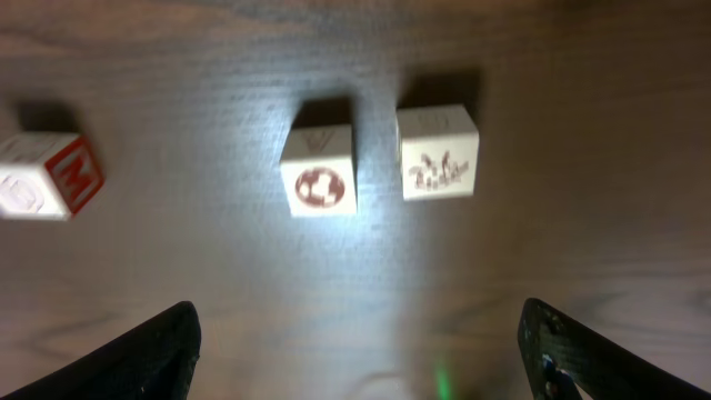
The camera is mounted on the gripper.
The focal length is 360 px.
Are my fingertips within 6 inches of the lettered block located at (317, 156)? Write 1 for yes and 0 for no.
Answer:
1
